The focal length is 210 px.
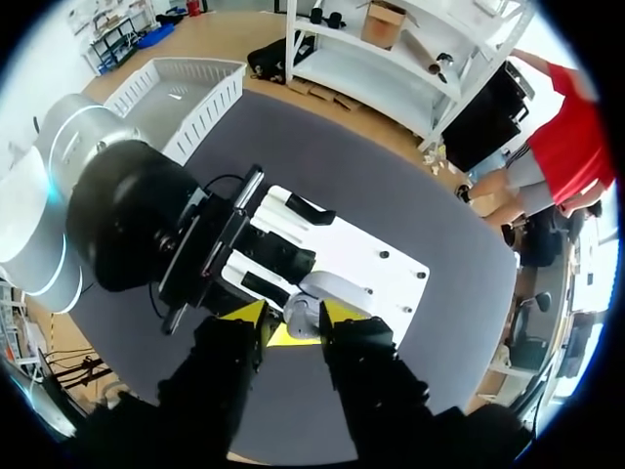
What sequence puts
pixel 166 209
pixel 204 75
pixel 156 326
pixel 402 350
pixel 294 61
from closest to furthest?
1. pixel 166 209
2. pixel 156 326
3. pixel 402 350
4. pixel 204 75
5. pixel 294 61

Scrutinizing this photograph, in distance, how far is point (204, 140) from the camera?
0.33 metres

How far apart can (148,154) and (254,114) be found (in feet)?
1.12

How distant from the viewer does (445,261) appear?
1.011 feet

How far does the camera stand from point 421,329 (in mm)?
278

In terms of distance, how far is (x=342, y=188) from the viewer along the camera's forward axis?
323 mm

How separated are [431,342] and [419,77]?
1788 mm

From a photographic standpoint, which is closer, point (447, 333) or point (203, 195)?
point (203, 195)

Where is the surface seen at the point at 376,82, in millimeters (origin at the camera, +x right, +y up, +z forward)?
(578, 1103, 1205)

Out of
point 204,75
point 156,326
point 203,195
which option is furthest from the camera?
point 204,75

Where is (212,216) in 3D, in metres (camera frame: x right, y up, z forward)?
(-0.054, 0.007, 0.118)

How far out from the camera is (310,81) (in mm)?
1298

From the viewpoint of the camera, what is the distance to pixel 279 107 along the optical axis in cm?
35.6

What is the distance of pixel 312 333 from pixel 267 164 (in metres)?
0.28

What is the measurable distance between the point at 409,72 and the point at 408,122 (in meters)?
0.54

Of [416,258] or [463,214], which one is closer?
[416,258]

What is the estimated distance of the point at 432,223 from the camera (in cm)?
32.3

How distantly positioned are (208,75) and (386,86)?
56.25 inches

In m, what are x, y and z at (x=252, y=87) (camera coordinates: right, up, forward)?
(-0.373, 1.094, 1.309)

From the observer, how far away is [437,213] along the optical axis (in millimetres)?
329

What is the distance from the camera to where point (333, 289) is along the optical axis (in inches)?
4.30

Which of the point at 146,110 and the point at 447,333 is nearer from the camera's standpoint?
the point at 447,333

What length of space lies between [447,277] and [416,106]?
1465 millimetres
